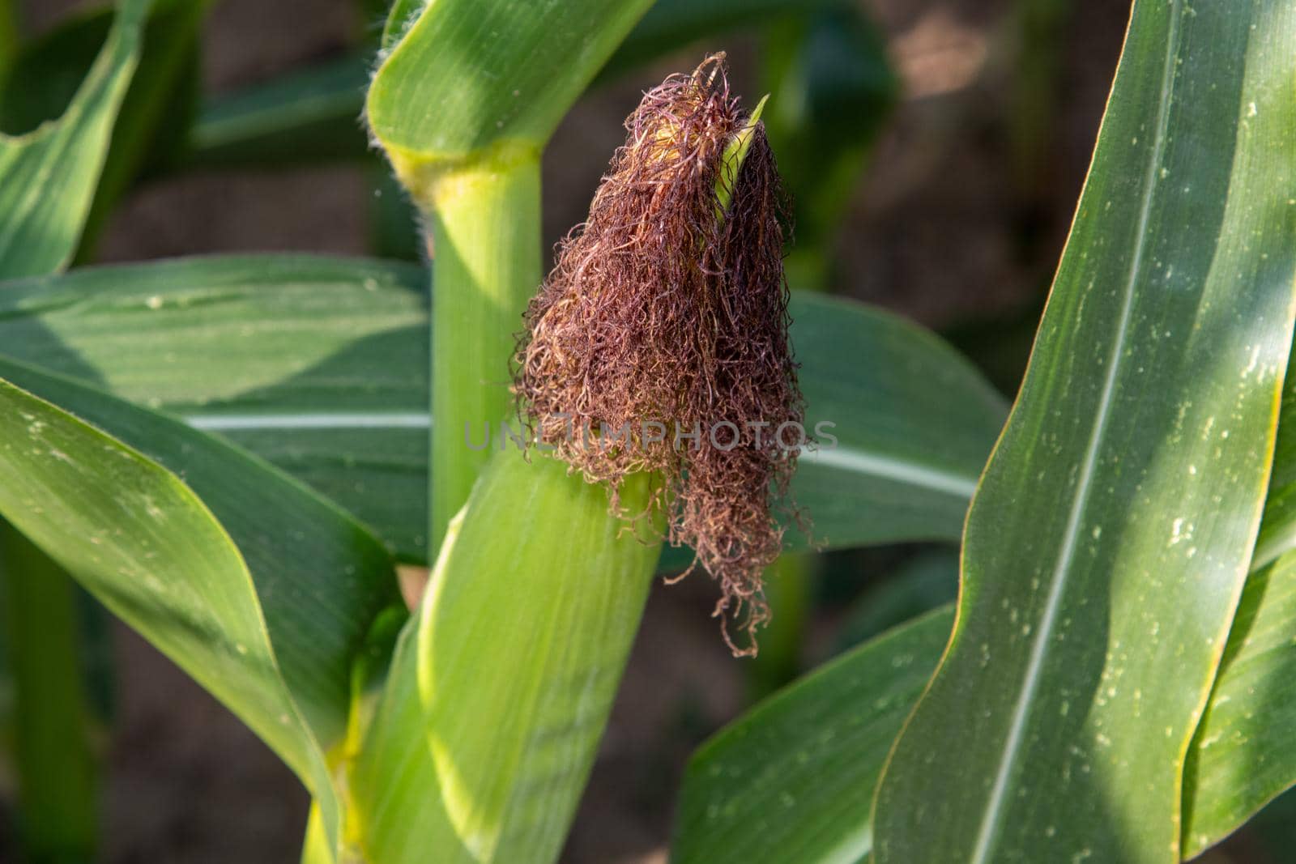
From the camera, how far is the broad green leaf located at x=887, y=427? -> 41.7 cm
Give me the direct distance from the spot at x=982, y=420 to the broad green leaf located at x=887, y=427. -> 3.6 cm
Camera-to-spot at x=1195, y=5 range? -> 28.6 cm
